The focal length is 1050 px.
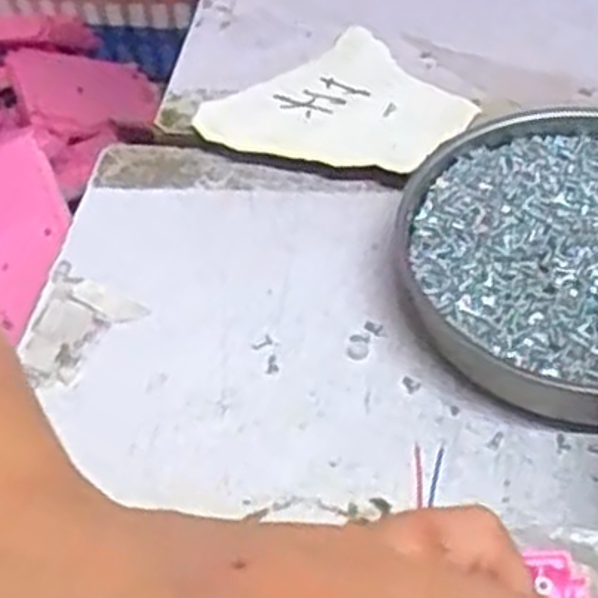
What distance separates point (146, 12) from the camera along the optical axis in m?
1.336

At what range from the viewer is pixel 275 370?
35.4cm

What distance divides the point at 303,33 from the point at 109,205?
13.1 cm

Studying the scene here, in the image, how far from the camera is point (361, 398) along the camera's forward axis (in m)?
0.346

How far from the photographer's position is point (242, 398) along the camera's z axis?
0.349 metres

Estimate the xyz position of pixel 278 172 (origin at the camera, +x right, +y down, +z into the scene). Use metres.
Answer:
(-0.008, -0.051, 0.421)

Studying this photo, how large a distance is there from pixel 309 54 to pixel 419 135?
0.082m

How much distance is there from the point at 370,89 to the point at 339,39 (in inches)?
1.74

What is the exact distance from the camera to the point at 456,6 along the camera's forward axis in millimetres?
485

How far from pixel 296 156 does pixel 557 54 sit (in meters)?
0.133

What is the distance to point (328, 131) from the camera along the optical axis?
428mm

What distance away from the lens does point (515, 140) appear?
0.399 m

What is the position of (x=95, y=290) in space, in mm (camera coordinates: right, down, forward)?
(-71, -4, 383)

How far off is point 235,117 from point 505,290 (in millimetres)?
142

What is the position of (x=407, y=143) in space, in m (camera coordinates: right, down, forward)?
(0.043, -0.062, 0.413)

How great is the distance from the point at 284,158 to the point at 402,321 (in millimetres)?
98

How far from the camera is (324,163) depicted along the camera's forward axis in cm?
41.6

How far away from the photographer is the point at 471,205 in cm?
37.7
